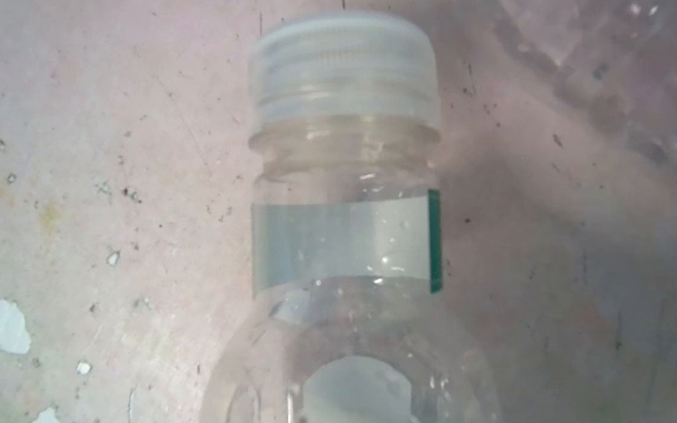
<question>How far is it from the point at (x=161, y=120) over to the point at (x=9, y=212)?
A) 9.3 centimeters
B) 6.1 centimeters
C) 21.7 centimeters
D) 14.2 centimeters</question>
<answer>B)</answer>
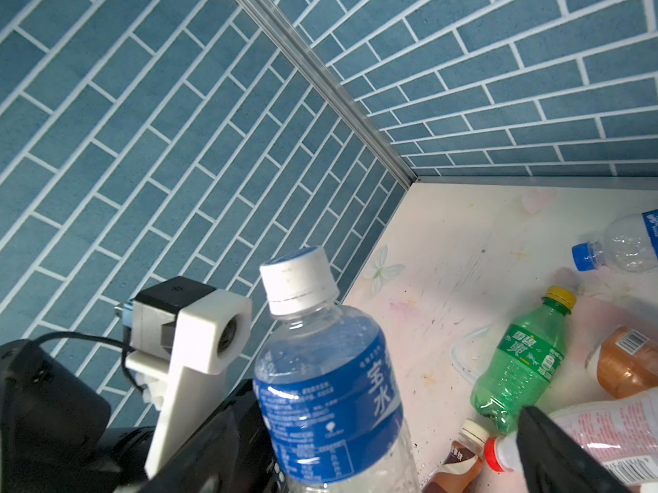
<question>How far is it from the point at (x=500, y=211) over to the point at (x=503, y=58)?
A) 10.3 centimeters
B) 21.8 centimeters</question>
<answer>B)</answer>
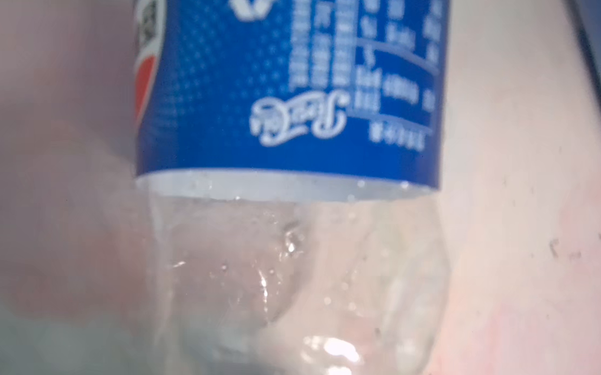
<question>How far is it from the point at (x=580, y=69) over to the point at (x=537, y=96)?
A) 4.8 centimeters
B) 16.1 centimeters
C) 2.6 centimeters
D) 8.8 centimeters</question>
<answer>C)</answer>
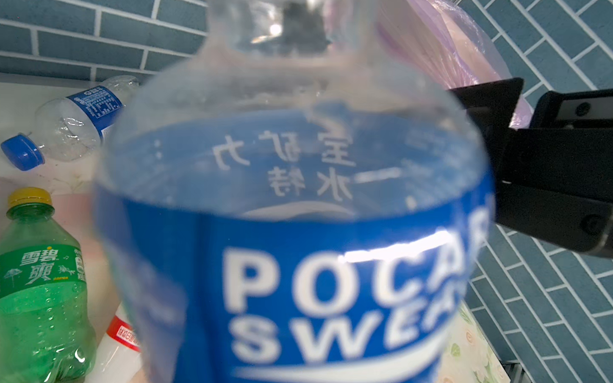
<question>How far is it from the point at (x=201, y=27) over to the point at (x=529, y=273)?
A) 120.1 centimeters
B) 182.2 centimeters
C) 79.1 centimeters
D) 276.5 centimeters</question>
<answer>C)</answer>
